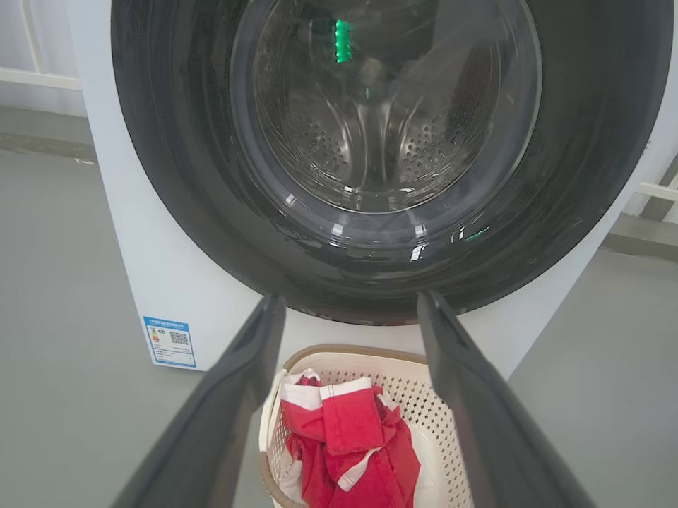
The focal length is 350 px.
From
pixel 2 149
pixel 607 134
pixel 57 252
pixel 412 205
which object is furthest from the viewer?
pixel 2 149

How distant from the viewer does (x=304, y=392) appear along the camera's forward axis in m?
0.468

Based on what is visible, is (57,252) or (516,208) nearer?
(516,208)

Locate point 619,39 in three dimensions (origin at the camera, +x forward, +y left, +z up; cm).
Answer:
(28.9, -24.9, 19.2)

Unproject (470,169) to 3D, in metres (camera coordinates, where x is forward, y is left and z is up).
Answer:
(0.421, -0.162, 0.105)

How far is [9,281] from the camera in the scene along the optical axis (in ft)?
2.138

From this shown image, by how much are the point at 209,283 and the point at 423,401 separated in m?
0.386

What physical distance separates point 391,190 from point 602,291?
42.50 inches

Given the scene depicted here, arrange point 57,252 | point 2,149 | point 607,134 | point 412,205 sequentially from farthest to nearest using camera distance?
point 2,149 > point 57,252 > point 412,205 > point 607,134

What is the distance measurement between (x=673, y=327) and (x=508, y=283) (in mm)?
1073

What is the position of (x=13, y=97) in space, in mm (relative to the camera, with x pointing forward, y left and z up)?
(1164, 1117, 538)

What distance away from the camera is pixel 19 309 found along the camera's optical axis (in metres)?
0.609

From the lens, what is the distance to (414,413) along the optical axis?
0.563 m

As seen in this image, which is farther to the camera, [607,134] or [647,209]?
[647,209]

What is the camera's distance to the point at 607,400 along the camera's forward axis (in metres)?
0.720

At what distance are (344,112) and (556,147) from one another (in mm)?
238

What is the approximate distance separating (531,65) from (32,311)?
85.2 cm

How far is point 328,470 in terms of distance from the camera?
1.515 feet

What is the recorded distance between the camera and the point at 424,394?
0.545 m

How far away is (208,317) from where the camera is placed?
0.522m

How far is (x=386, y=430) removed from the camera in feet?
1.512

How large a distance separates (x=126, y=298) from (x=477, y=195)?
0.665 meters

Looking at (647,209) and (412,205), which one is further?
(647,209)
